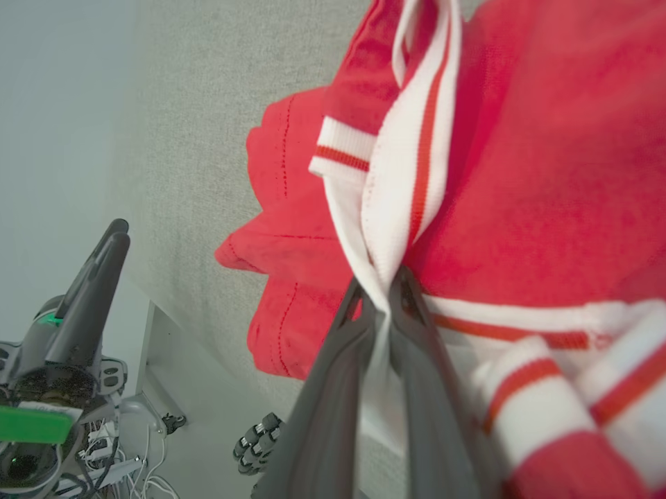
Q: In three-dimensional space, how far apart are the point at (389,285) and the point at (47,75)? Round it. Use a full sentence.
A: The estimated distance from the point at (47,75) to the point at (389,285) is 107 cm.
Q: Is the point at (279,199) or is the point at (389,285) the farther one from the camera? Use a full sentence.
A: Between the point at (279,199) and the point at (389,285), the more distant from the lens is the point at (279,199).
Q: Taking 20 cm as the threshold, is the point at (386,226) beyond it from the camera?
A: no
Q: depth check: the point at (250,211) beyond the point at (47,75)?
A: no
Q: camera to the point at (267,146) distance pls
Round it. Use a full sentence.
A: From the look of it, the point at (267,146) is 16 cm from the camera.
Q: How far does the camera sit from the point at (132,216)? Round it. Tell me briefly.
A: The scene depth at the point at (132,216) is 36 cm.
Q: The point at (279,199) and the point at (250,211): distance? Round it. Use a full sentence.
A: The distance separating the point at (279,199) and the point at (250,211) is roughly 6 cm.
